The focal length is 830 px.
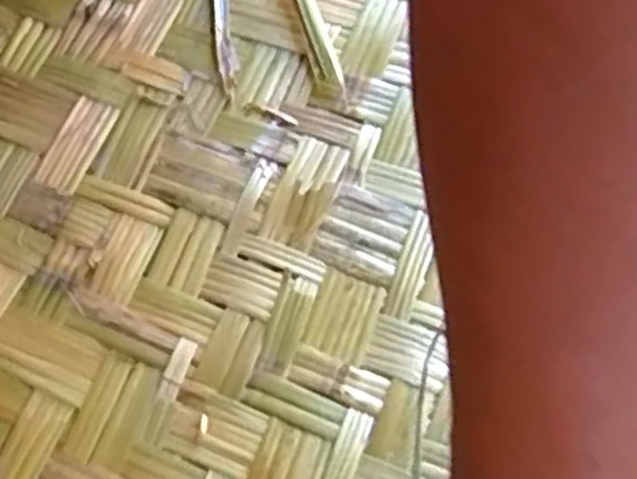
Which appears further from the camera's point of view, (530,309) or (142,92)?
(142,92)

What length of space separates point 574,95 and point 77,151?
11.05 inches

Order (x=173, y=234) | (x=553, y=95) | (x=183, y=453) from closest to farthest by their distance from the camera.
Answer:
(x=553, y=95)
(x=183, y=453)
(x=173, y=234)

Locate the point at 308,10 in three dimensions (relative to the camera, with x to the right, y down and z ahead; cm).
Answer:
(-0.5, -11.9, 42.6)

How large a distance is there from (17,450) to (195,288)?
99 mm

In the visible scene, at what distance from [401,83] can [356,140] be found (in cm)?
4.1

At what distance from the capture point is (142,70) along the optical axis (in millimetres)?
417

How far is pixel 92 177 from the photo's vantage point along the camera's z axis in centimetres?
39.1

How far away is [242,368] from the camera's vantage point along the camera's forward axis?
1.165 feet

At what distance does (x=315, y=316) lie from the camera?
0.367 meters

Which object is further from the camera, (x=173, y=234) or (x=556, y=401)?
(x=173, y=234)

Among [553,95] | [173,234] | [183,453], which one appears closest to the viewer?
[553,95]

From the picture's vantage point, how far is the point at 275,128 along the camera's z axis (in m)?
0.405

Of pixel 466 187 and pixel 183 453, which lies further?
pixel 183 453

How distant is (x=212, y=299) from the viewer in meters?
0.370

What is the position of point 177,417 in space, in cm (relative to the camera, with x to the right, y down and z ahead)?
(-5.8, 7.2, 34.6)

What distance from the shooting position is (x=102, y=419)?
13.61 inches

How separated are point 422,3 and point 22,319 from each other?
239mm

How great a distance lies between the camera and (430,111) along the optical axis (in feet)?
0.693

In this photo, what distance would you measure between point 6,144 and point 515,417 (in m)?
0.298

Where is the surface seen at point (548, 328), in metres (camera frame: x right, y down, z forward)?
(0.049, 0.019, 0.187)

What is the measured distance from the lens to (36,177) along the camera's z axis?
0.393 meters
